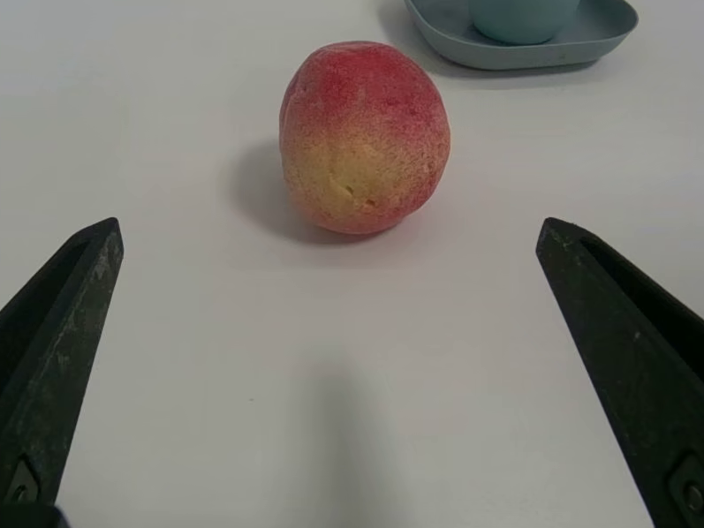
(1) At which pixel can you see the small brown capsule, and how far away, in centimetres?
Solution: No small brown capsule visible
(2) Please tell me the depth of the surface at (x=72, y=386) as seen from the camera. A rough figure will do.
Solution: 9 cm
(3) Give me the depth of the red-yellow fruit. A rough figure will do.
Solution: 21 cm
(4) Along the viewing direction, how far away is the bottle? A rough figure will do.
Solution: Not in the image
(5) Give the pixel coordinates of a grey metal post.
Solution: Not in view
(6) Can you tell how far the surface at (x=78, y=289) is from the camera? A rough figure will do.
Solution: 9 cm
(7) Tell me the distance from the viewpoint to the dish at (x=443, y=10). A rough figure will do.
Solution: 40 cm
